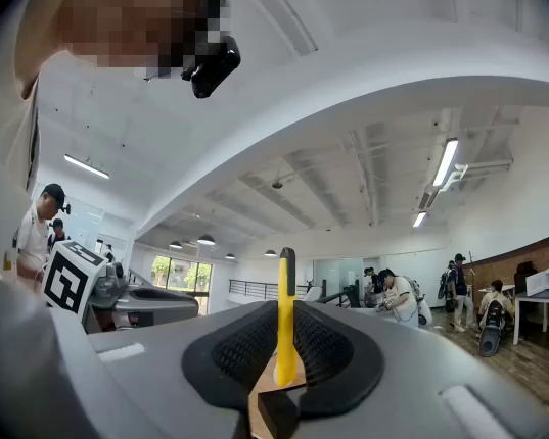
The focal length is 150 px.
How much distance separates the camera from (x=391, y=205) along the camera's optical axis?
410.1cm

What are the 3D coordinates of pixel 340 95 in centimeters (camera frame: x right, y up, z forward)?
(37.7, 73.3, 72.3)

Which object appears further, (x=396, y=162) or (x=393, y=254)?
(x=393, y=254)

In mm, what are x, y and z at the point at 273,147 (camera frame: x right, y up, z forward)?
(-11, 525, 1072)

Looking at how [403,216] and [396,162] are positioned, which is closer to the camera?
[396,162]

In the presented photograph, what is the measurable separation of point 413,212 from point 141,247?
36.353 feet

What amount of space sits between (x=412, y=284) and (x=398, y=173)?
244.3 centimetres

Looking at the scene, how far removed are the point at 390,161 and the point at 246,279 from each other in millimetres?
7988

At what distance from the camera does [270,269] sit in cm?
767.8

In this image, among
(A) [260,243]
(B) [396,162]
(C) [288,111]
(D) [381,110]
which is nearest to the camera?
(D) [381,110]

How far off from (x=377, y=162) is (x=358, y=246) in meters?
4.10

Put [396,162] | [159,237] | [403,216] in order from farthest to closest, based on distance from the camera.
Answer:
[159,237] > [403,216] > [396,162]

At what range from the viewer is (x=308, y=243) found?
714.4 centimetres

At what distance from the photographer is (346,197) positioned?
4.28m

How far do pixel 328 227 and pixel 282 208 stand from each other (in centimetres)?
277.1

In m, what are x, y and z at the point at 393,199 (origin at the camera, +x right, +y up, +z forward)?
(3.432, 0.602, 3.784)

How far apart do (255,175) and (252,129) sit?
2783mm

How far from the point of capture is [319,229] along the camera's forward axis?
23.122 ft

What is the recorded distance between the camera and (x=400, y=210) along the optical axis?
423.3cm

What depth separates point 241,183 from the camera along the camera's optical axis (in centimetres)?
423.2

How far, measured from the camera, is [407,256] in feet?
14.35

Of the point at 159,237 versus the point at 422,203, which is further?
the point at 159,237

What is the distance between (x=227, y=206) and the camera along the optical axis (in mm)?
5201
